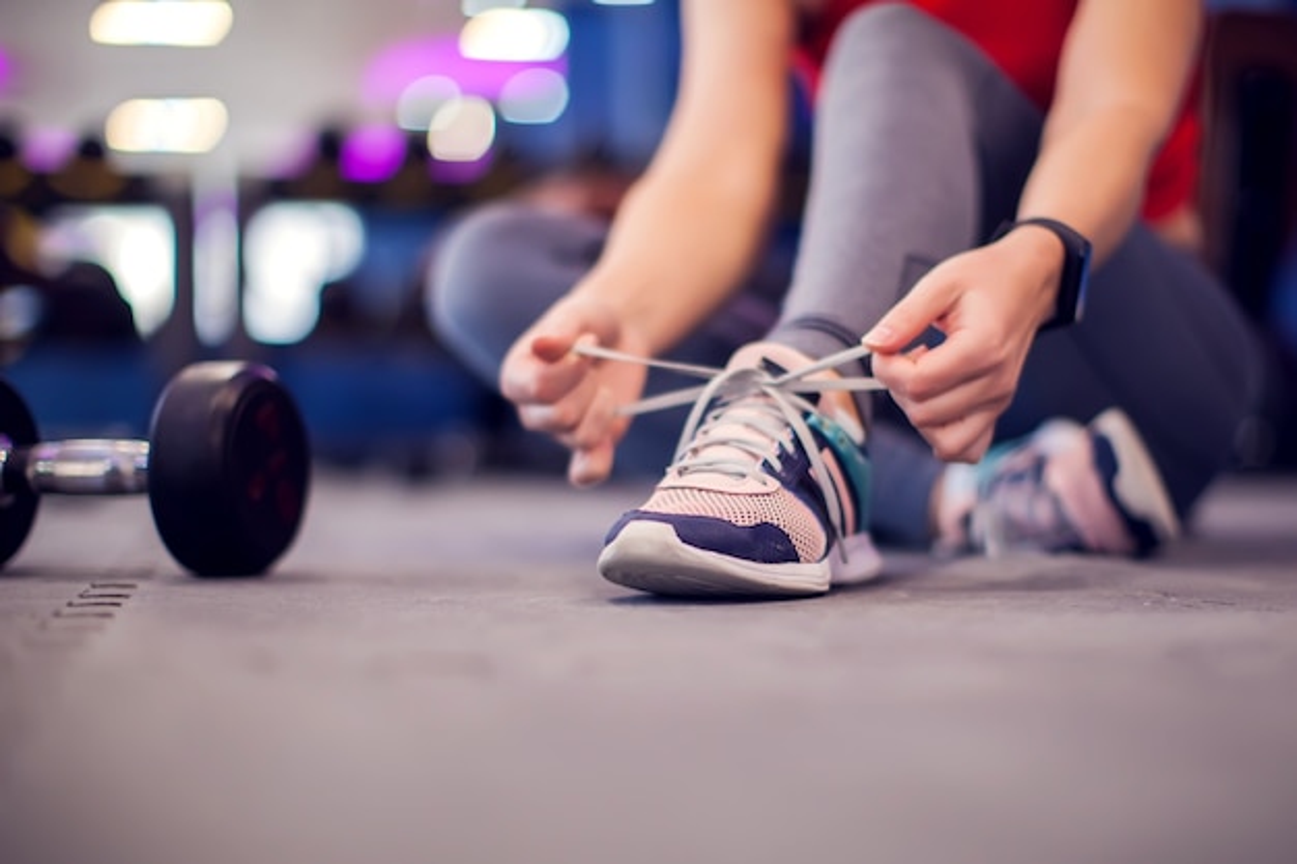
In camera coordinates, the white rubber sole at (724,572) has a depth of 113 cm.
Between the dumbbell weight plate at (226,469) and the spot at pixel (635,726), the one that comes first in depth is the spot at pixel (635,726).
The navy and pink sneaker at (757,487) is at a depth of 117 cm.
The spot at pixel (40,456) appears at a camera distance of 130 cm.
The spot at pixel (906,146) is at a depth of 133 cm.
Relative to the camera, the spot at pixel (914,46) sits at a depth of 139 cm.
